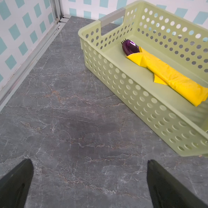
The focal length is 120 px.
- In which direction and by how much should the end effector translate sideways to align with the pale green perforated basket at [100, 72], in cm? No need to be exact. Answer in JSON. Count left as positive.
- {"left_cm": -3}
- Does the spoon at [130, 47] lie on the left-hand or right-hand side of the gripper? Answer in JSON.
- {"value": "right"}
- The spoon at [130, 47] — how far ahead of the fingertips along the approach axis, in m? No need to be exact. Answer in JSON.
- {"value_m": 0.26}
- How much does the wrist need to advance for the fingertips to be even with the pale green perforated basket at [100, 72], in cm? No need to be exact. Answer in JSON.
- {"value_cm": 19}
